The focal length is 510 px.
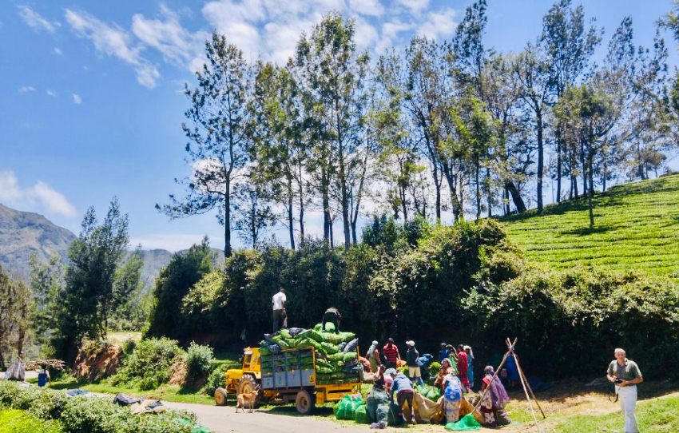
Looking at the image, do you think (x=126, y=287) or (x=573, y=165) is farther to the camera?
(x=573, y=165)

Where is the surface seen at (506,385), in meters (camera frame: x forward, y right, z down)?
(17.30, 5.69, 5.78)

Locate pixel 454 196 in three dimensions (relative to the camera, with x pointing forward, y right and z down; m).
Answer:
(42.19, 9.56, -1.70)

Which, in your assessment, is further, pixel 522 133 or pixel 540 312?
pixel 522 133

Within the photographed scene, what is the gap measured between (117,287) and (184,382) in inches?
684

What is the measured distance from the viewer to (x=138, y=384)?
87.9 feet

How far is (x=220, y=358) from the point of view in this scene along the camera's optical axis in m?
29.3

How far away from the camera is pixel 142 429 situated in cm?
1221

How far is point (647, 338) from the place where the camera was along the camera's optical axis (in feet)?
50.8

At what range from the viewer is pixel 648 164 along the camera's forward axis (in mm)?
74875

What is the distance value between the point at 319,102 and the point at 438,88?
16.3 meters

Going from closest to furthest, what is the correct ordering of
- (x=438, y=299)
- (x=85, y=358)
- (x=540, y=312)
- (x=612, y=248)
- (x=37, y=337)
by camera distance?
(x=540, y=312)
(x=438, y=299)
(x=612, y=248)
(x=85, y=358)
(x=37, y=337)

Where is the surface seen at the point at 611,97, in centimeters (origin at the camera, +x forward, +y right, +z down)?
(4578, 2461, -1081)

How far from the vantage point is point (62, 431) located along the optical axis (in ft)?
48.5

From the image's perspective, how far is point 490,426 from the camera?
13.2 m

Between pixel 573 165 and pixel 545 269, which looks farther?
pixel 573 165

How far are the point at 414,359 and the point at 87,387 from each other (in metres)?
21.5

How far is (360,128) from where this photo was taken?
31.1 metres

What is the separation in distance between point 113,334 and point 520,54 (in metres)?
47.9

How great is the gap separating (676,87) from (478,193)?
1557 centimetres

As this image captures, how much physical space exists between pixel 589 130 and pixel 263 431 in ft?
123

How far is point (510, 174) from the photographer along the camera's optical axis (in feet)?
123

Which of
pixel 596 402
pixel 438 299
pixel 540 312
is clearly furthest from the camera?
pixel 438 299
